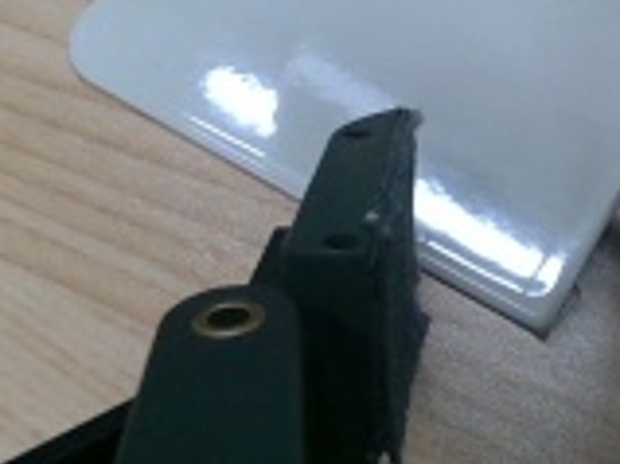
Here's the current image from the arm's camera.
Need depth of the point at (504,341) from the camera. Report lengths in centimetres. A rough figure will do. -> 11 centimetres.
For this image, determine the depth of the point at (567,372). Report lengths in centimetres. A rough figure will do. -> 10 centimetres.
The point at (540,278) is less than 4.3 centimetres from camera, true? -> No.
